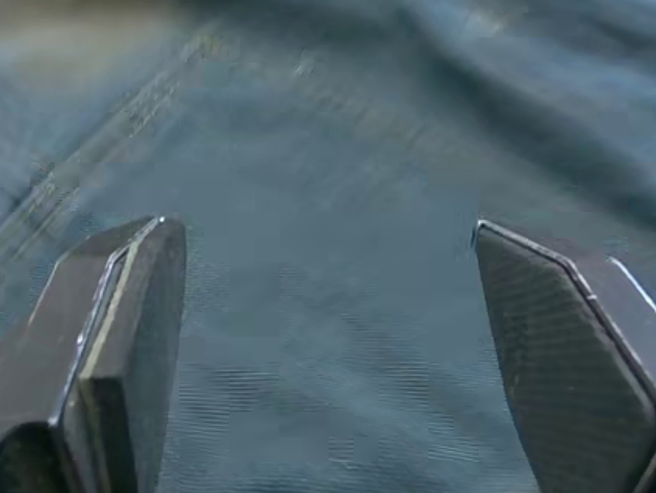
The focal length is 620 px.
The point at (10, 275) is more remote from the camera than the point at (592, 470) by 9cm.
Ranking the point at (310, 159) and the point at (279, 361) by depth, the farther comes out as the point at (310, 159).
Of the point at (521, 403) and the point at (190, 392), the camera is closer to the point at (521, 403).
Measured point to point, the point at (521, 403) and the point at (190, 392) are 9cm apart.
